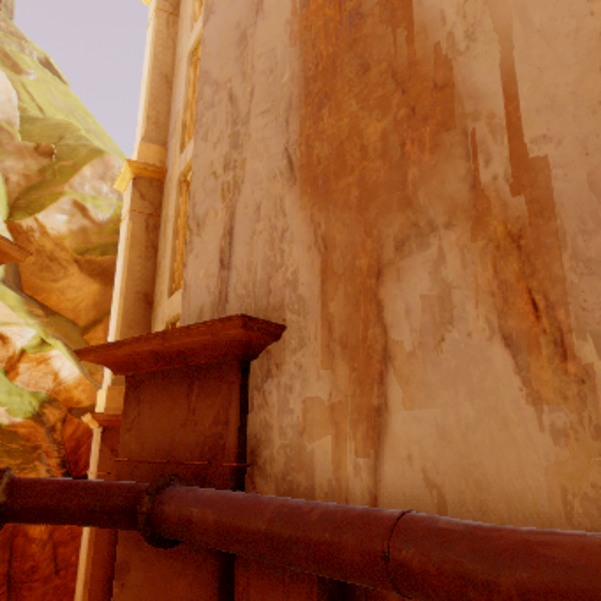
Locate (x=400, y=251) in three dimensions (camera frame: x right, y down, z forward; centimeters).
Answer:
(92, -48, 539)

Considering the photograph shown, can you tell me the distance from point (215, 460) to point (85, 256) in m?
18.1

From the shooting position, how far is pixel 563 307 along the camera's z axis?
4336 millimetres

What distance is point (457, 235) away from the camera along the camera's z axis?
504cm

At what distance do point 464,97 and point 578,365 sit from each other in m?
2.62

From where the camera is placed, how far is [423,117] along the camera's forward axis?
554cm

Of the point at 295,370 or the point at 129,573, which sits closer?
the point at 295,370

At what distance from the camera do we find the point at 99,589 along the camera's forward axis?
12674 millimetres

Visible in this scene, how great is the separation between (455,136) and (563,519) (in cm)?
324

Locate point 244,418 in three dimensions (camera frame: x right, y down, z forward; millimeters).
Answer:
(-645, 1287, 6241)

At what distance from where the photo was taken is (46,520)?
6444 mm

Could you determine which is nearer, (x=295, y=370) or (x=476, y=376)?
(x=476, y=376)

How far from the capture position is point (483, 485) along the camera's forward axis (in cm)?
445

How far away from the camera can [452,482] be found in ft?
15.2

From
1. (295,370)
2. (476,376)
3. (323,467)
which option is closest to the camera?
(476,376)

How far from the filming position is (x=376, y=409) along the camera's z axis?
5.22m

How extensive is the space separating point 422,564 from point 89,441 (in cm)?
1589

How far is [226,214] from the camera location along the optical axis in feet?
24.1

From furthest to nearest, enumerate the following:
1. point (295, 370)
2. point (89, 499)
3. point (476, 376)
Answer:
1. point (89, 499)
2. point (295, 370)
3. point (476, 376)

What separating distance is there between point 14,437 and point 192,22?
12.5 m

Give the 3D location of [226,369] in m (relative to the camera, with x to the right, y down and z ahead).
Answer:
(-0.88, 0.78, 6.49)

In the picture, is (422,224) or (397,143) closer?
(422,224)

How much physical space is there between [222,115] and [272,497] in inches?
211
